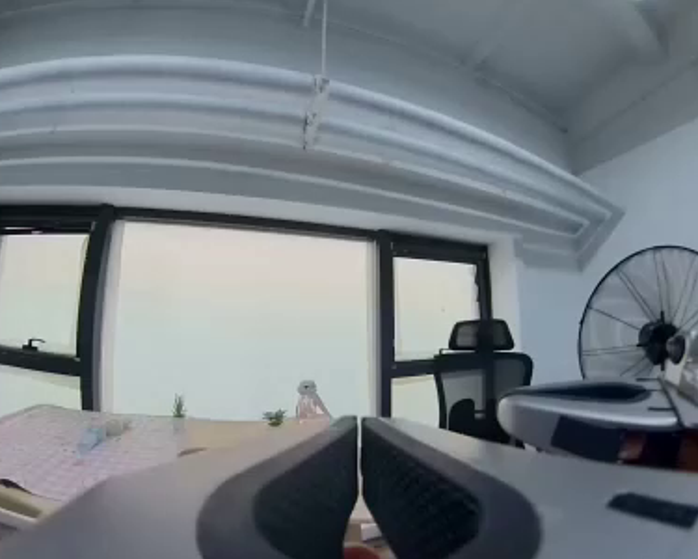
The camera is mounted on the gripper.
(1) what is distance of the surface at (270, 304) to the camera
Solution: 1.62 meters
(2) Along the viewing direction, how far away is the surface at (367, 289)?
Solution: 1.82 meters
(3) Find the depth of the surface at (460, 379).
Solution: 1.40 meters
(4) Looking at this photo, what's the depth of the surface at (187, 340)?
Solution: 1.43 meters
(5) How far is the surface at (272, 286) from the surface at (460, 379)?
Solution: 1.19 meters
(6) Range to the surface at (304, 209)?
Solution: 1.50 meters
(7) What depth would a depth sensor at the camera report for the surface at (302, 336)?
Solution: 1.64 meters
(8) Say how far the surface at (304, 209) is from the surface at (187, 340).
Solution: 0.98 meters
